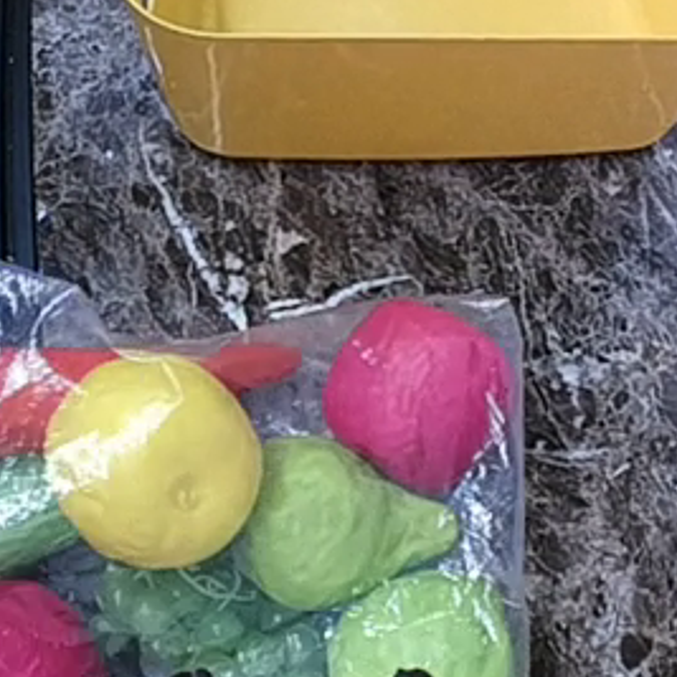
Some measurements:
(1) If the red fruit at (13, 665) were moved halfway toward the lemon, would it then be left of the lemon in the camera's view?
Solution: Yes
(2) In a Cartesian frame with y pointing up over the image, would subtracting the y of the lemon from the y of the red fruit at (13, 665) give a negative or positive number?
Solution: Negative
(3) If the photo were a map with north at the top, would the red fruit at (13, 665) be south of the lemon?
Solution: Yes
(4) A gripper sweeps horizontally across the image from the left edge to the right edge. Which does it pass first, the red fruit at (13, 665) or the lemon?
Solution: The red fruit
